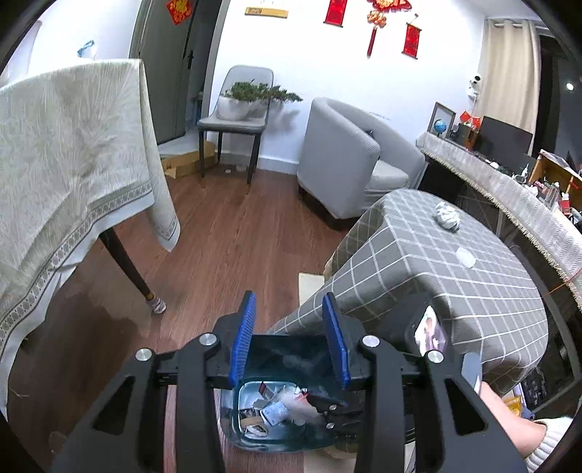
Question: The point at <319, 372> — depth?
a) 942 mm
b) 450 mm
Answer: b

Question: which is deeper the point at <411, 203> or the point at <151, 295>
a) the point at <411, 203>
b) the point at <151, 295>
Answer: b

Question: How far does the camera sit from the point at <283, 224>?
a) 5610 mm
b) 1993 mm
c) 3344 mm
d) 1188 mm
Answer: d

